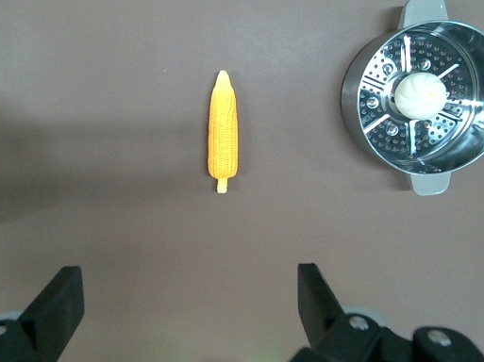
[request] does the corn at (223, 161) fall within 0.9 m of gripper tips
(yes/no)
[reply] yes
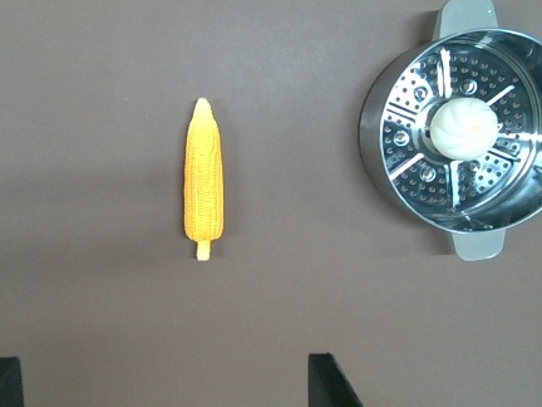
[request] does the corn fall within 0.3 m of gripper tips
(yes/no)
[reply] no
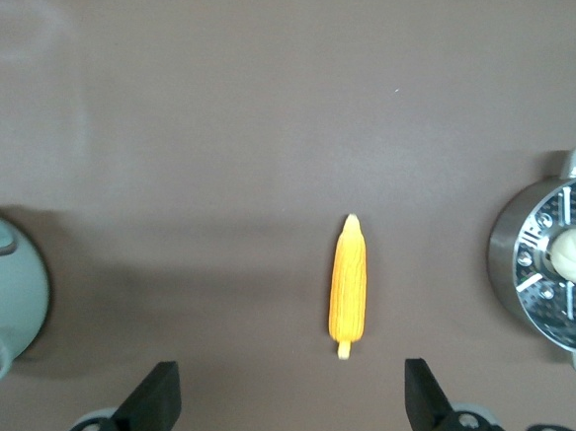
[request] does the corn fall within 0.5 m of gripper tips
(yes/no)
[reply] yes
